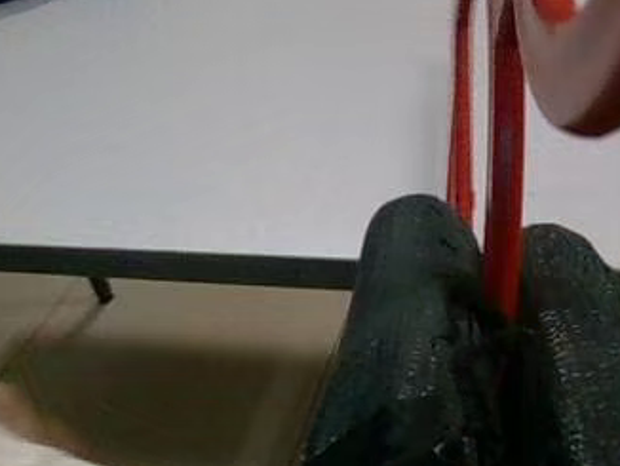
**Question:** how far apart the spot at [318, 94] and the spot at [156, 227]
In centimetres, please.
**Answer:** 10.9 cm

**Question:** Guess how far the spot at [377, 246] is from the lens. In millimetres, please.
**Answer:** 85 mm

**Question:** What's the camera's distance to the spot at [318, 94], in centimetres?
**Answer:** 37.6 cm

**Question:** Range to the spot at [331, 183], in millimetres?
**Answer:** 317 mm

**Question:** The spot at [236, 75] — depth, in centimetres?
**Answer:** 41.2 cm

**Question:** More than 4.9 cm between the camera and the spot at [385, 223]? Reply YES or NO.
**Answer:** YES

